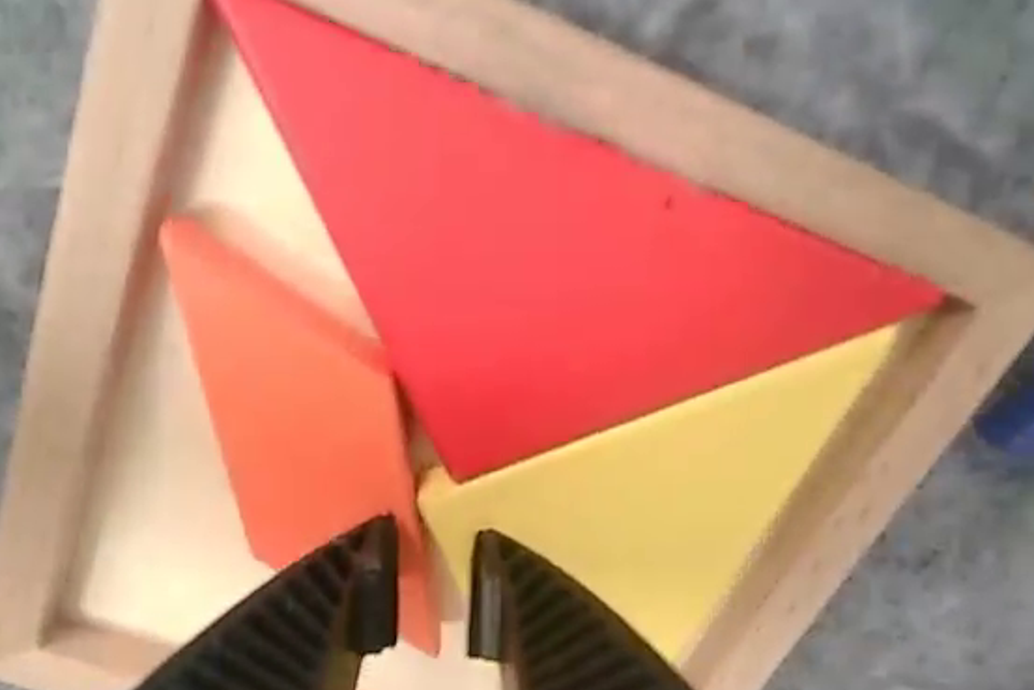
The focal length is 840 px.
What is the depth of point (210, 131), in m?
0.101
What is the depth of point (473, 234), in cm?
10.1
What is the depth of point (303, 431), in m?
0.115
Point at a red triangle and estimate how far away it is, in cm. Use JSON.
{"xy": [554, 288], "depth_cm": 10.4}
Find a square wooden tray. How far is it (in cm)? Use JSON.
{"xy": [118, 552], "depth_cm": 13.1}
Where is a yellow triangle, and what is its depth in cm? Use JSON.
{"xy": [655, 505], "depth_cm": 12.2}
